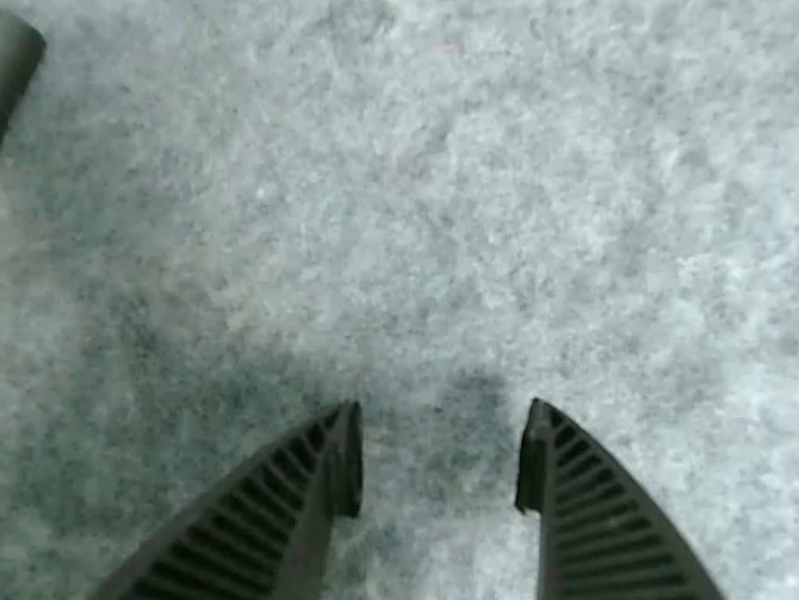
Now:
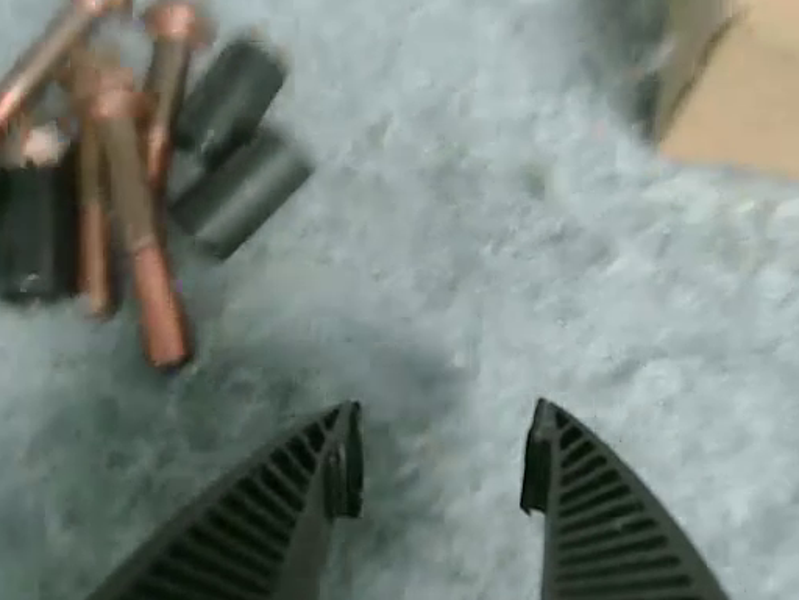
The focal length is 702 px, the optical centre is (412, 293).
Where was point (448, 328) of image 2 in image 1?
[252, 161]
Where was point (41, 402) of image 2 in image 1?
out of view
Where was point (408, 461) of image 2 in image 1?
[250, 318]
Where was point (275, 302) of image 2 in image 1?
[53, 198]
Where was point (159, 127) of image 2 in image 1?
out of view
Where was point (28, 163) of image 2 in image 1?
out of view
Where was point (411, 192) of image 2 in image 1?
[164, 20]
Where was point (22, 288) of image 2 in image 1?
out of view
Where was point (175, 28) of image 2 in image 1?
out of view
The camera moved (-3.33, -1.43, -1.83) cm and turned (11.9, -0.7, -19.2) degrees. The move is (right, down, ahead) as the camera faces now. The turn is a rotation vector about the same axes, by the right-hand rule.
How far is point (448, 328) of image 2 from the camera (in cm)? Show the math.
Same point in image 1: (252, 161)
Lens distortion: small
Corrected for the turn = (252, 161) rotated by (-11.9, 0.7, 19.2) degrees = (292, 263)
Shift in x = 292 - 448 = -156 px
Pixels from centre = 292 - 412 = -120 px
Depth = (focal length * move right - pixels from centre * move ahead) / shift = (702 * (-3.33) - (-120) * (-1.83)) / (-156) = (-2337.66 - 219.6) / (-156) = -2557.26 / (-156) = 16.4 cm
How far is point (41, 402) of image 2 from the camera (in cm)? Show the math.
Same point in image 1: out of view, so can't triangulate
Depth ~ 15.8 cm
